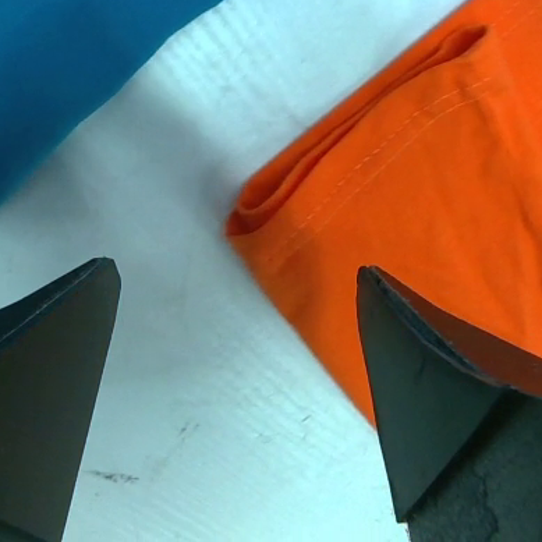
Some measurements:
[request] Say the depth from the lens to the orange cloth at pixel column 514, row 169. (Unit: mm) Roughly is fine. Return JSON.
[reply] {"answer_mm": 195}
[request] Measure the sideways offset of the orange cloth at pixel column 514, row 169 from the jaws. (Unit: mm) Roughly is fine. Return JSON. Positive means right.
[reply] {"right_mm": 98}
